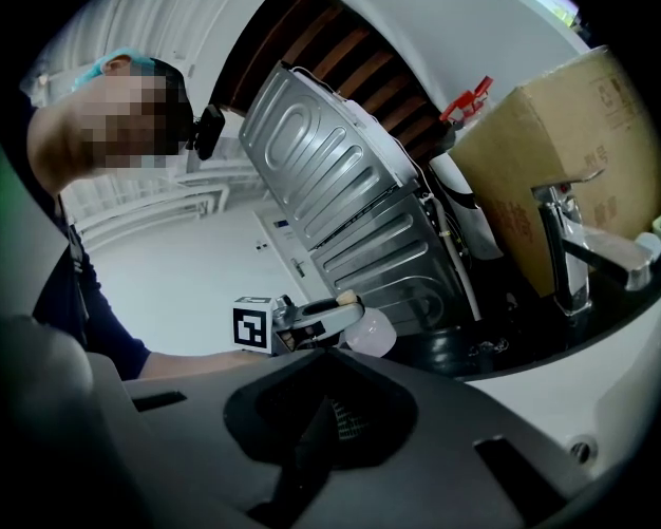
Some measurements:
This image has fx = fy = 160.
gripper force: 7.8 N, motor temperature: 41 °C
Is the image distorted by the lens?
Yes, strong fisheye distortion.
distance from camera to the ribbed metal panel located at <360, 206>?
51.3 cm, roughly.
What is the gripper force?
7.8 N
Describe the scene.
A fisheye view shows a shiny faucet beside a white basin, with a large cardboard box and a silver metal appliance panel behind it. On the left, a person in dark clothing and a blue head covering has their face pixelated. A gripper-like device with a black-and-white marker cube is near the center.
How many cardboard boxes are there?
There is one cardboard box.
